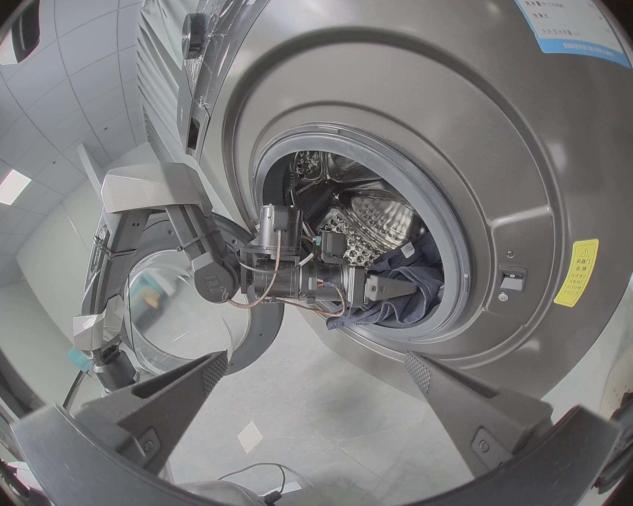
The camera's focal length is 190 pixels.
[INFO] estimated depth of the point at x=381, y=224: 522mm
[INFO] measured depth of the point at x=392, y=414: 381mm
[INFO] distance from camera to the point at x=266, y=104: 151mm
[INFO] estimated depth of the point at x=195, y=161: 351mm
[INFO] estimated 3D distance, the point at x=195, y=161 to the point at x=392, y=414: 779mm
[INFO] the point at x=351, y=168 depth from viewpoint: 490mm
[INFO] distance from camera to the point at x=290, y=138: 160mm
[INFO] the point at x=433, y=363 observed depth: 73mm
